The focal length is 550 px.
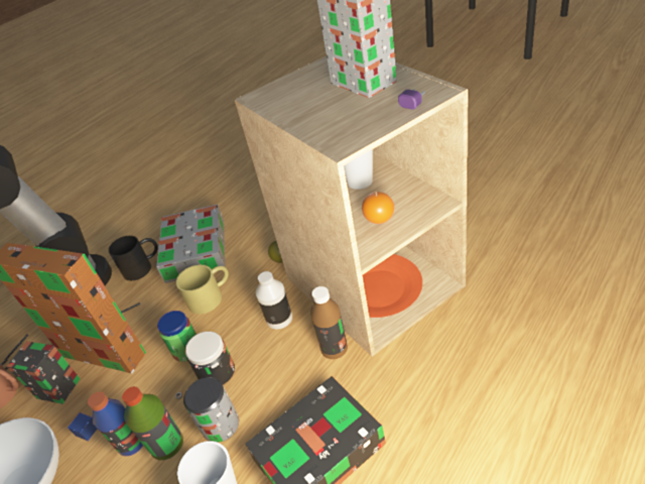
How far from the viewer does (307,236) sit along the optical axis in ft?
3.456

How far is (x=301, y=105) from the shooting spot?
946 millimetres

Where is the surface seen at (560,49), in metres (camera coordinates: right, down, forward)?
(0.841, -0.677, 1.931)

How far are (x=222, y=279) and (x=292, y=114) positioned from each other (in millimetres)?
525

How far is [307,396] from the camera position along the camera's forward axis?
3.257ft

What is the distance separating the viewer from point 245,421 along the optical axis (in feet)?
3.439

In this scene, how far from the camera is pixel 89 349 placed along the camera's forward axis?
3.829 ft

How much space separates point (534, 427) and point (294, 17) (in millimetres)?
2201

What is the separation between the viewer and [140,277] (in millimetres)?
1400

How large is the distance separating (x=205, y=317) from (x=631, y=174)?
1.111 m

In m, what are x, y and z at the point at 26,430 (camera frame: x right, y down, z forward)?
(-0.567, 0.360, 1.064)

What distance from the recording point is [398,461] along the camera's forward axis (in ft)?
3.089

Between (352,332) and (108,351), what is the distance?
504mm

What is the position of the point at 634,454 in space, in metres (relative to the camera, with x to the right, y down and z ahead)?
(0.505, 0.343, 0.884)

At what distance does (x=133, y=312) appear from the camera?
4.324 ft

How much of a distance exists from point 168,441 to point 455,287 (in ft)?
2.140

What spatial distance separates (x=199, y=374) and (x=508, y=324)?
2.058 feet

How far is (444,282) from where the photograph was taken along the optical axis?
121.0cm
